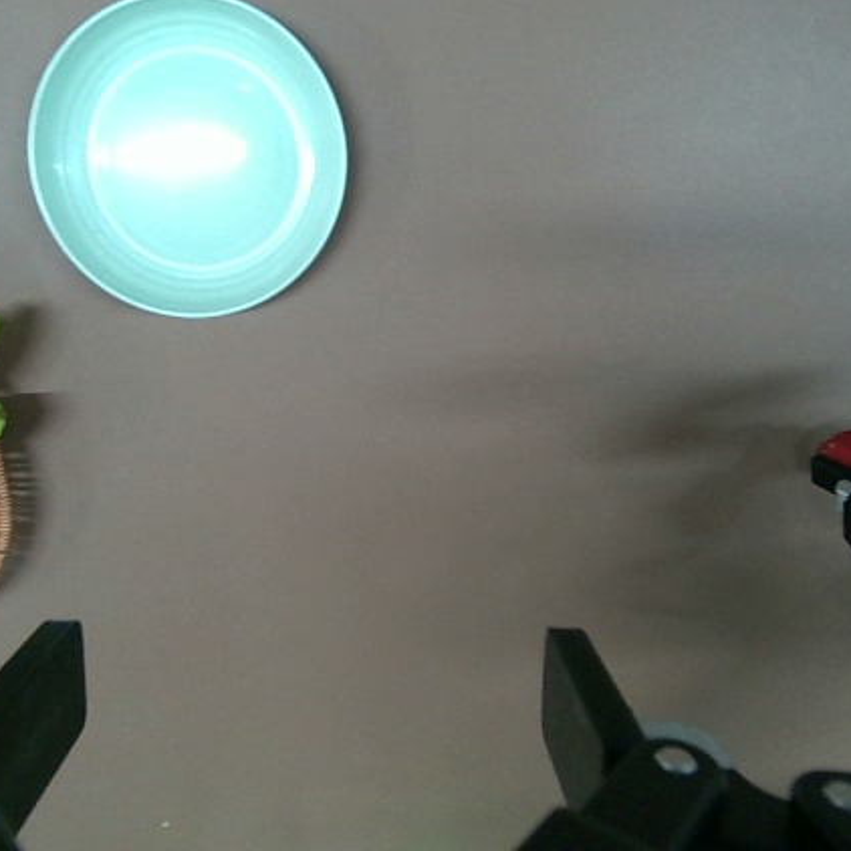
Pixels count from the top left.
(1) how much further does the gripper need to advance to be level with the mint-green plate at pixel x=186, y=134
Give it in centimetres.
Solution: 35.3 centimetres
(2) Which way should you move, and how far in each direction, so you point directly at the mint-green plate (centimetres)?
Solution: left 10.5 centimetres, up 18.7 centimetres
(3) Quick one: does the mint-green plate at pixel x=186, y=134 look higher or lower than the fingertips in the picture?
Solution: higher
